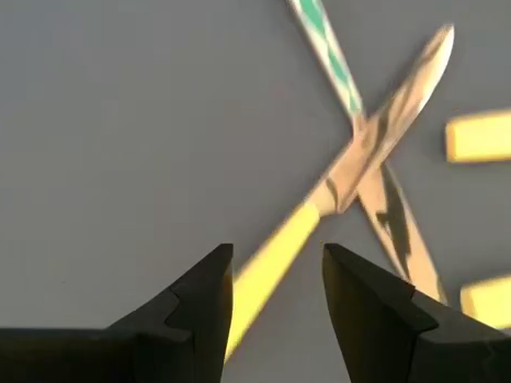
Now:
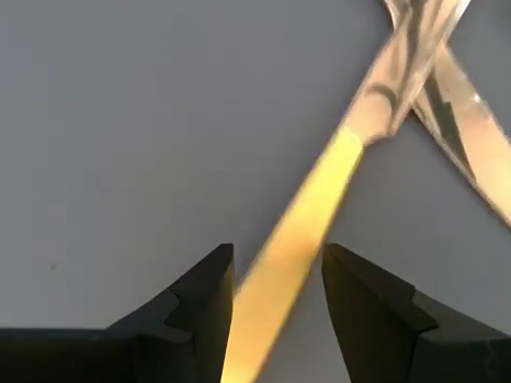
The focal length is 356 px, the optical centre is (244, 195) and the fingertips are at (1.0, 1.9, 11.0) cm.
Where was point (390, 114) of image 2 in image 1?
[343, 197]
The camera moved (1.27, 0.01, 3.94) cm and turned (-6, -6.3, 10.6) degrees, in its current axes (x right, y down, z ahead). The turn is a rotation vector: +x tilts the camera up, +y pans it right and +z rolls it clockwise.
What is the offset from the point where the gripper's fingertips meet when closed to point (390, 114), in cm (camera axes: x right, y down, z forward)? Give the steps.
Match in image 1: (343, 197)
Lens distortion: small
With the camera's turn undone = (343, 197) rotated by (6, 6.3, -10.6) degrees = (383, 136)
Disparity in y = 136 - 114 = 22 px
Pixels from centre = 136 - 195 = -59 px
Depth = (focal length * move down - pixels from centre * move ahead) / disparity = (356 * 0.01 - (-59) * 3.94) / 22 = (3.56 - (-232.46)) / 22 = 236.02 / 22 = 10.7 cm
Right of the camera = (x - centre x) * depth / focal length = (390 - 244) * 10.7 / 356 = 4.4 cm
Down from the camera = (y - centre y) * depth / focal length = (114 - 195) * 10.7 / 356 = -2.4 cm
From the fingertips = (right, down, depth) - fingertips = (4.4, -2.4, 10.7) - (1.0, 1.9, 11.0) = (3.4, -4.3, -0.3) cm
Is that point where the fingertips would close? no
